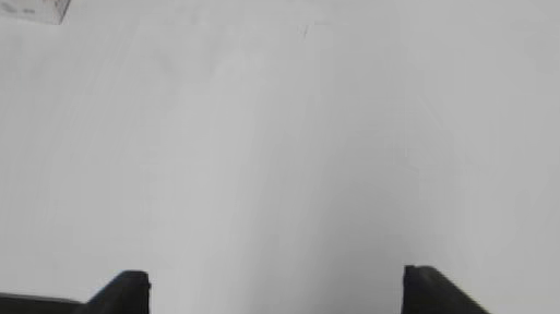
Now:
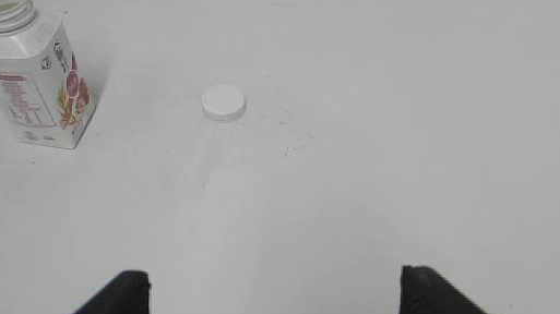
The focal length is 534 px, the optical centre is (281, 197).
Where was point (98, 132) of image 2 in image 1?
[86, 2]
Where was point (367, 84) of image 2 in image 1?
out of view
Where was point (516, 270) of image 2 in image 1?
out of view
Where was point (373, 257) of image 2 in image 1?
[401, 158]
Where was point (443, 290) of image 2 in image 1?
on the gripper
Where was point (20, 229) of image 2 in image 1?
[7, 121]
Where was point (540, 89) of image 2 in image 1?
out of view
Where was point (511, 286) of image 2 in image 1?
[555, 192]
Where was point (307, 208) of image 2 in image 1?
[328, 99]
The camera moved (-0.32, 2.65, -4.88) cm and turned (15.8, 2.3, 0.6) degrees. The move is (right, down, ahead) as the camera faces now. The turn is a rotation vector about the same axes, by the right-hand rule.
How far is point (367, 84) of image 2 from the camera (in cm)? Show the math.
Same point in image 1: out of view, so can't triangulate
Depth by eye ≈ 51.7 cm
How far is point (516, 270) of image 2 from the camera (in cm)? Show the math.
Same point in image 1: out of view, so can't triangulate
Depth by eye ≈ 40.5 cm
